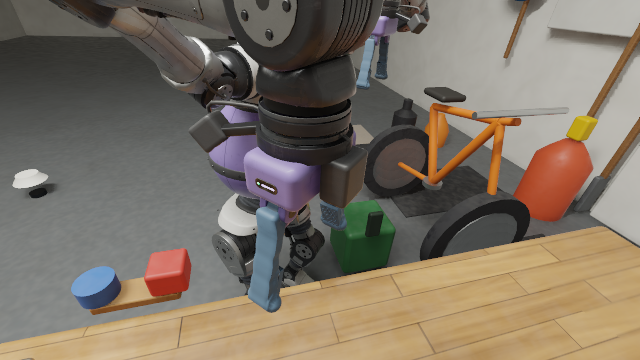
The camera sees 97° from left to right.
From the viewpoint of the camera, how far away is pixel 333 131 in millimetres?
178

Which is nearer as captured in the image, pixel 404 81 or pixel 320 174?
pixel 320 174

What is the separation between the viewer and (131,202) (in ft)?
7.108

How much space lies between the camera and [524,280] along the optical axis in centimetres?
67.0

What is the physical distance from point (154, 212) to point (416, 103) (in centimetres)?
399.5

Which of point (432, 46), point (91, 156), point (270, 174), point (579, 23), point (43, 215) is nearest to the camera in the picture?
point (270, 174)

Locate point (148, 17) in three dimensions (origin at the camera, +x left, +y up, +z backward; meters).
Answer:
(0.231, 0.219, -0.383)

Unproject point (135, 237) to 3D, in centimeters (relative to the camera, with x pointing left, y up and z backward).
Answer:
(121.3, -37.8, -186.8)

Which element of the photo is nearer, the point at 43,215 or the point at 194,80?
the point at 194,80

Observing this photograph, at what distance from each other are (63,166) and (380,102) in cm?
400.0

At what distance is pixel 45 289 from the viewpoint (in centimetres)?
152.3

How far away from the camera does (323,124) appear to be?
17.2cm

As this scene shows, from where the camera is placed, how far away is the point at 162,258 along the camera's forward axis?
0.567 meters

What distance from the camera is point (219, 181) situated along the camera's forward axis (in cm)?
246.1

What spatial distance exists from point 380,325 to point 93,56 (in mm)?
8418

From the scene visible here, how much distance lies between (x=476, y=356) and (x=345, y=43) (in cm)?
60.3

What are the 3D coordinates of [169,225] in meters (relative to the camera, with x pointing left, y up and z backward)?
(1.047, -0.317, -1.977)

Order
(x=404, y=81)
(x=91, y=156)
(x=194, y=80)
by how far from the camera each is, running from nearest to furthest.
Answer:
(x=194, y=80)
(x=91, y=156)
(x=404, y=81)

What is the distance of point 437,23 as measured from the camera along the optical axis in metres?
3.910

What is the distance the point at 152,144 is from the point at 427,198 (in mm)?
2771

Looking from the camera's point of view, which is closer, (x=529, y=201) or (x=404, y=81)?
(x=529, y=201)

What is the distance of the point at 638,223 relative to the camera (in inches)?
79.17

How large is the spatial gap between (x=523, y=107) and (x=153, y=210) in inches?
137.21
